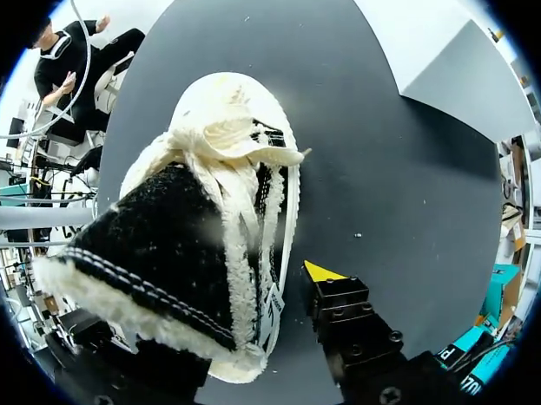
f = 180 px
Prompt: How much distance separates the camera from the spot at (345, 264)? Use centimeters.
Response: Approx. 14.4 cm.

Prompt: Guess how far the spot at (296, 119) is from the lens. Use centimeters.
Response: Approx. 14.8 cm.

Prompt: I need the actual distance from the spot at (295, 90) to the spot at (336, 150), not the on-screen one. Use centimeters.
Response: Approx. 6.9 cm.

